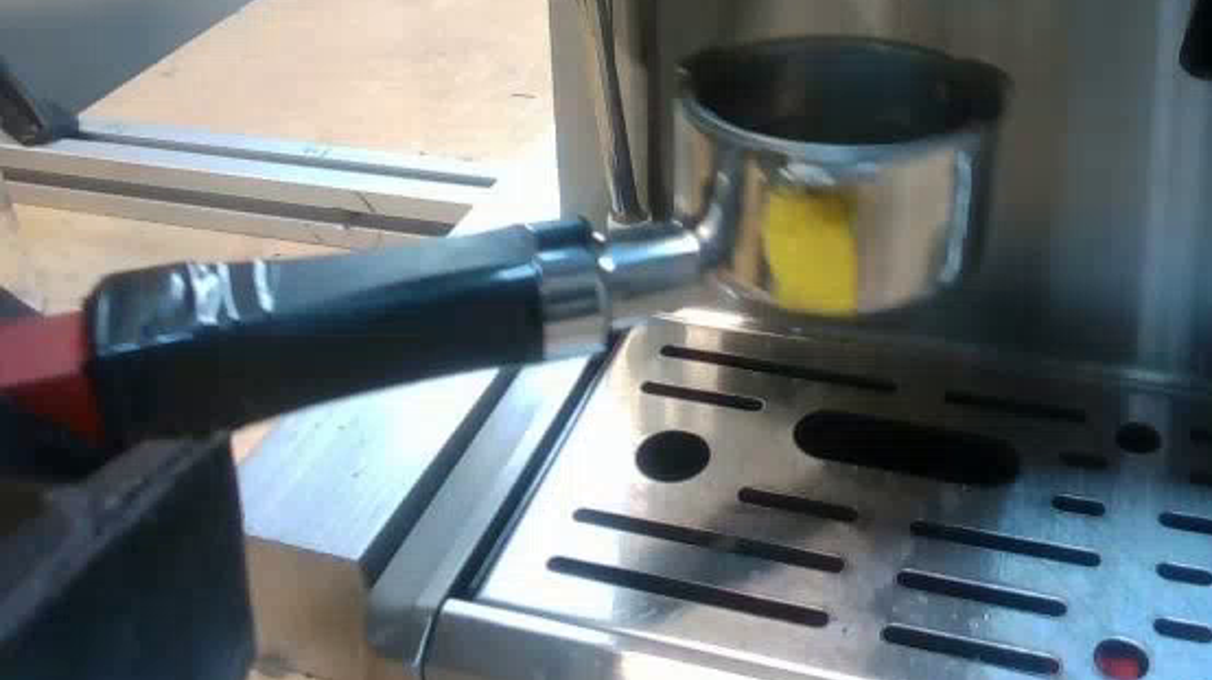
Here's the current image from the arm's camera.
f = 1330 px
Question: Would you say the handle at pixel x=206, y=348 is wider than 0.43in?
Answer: Yes

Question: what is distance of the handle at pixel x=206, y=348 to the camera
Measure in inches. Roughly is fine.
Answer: It's roughly 8in from the lens.

